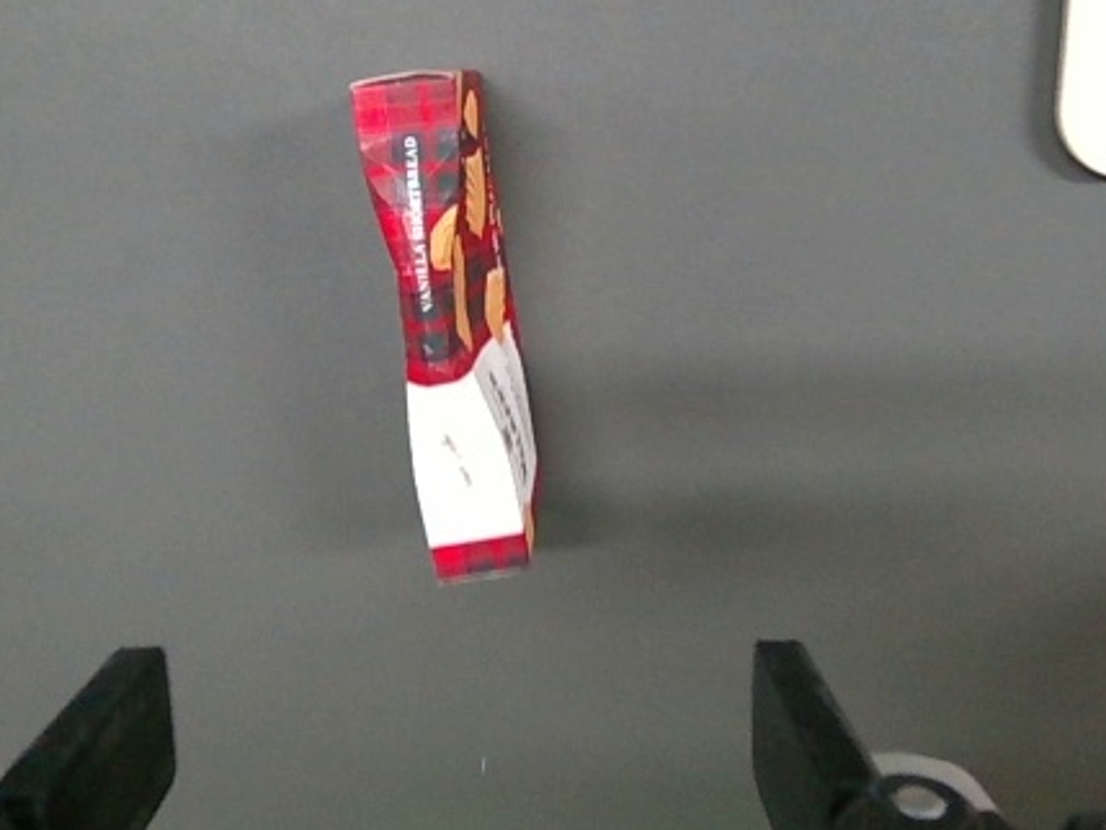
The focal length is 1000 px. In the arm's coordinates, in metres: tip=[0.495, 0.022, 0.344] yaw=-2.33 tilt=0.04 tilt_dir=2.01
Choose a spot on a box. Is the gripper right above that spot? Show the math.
Box: pixel (421, 122)
Spot straight below the gripper: (507, 306)
Offset right in the picture ~ -0.030 m
Offset up in the picture ~ 0.086 m
Picture right, in the arm's axes = (cos(yaw), sin(yaw)) = (cos(-2.33), sin(-2.33)) = (-0.688, -0.725)
Picture up, in the arm's axes = (-sin(yaw), cos(yaw)) = (0.725, -0.688)
Move = offset right * picture right + offset up * picture up = -0.030 * (-0.688, -0.725) + 0.086 * (0.725, -0.688) = (0.083, -0.037) m
Goal = tip + move = (0.495, 0.022) + (0.083, -0.037) = (0.578, -0.015) m
Distance to move = sqrt(0.083**2 + (-0.037)**2) = 0.091 m
Lined up (within 0.02 m)? 0.091 >= 0.02, so no
